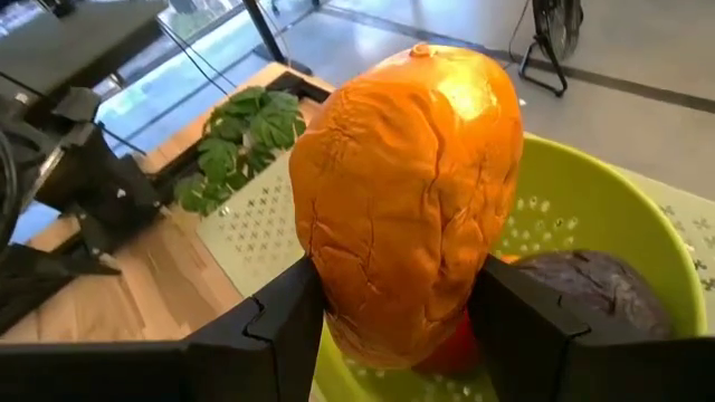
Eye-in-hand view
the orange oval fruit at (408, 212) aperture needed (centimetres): 5
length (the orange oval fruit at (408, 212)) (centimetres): 8
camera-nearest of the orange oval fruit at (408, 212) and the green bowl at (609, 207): orange oval fruit
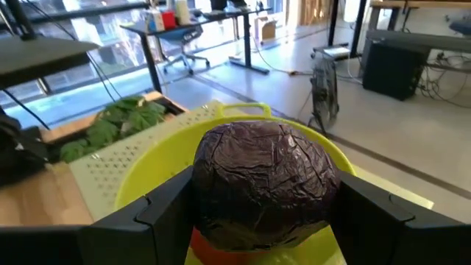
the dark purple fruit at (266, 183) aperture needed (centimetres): 5
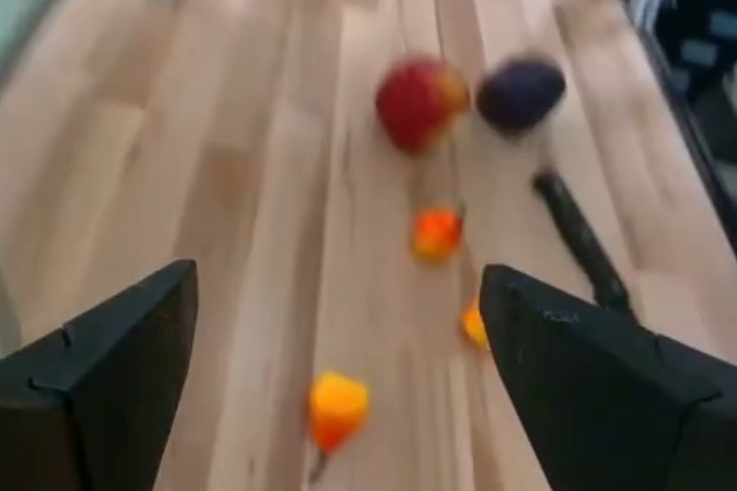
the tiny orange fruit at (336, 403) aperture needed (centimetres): 3
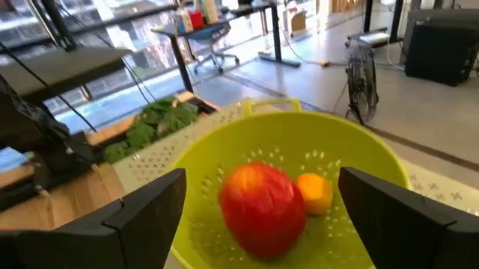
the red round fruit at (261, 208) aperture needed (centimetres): 6
